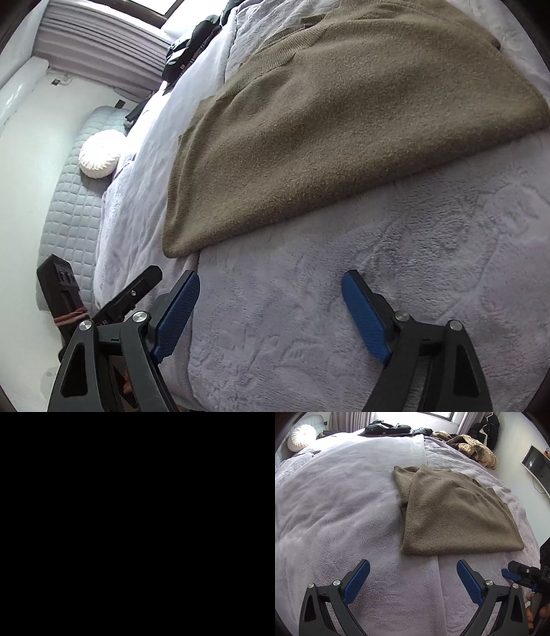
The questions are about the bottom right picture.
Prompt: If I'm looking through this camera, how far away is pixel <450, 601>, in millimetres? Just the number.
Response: 122

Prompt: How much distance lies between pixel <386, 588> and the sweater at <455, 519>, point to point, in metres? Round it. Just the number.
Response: 0.18

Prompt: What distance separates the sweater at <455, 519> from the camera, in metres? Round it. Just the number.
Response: 0.20

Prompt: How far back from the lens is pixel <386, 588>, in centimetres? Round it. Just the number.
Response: 12

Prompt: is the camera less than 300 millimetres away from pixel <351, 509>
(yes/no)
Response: Yes.

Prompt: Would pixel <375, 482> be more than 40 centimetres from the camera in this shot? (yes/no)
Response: No.

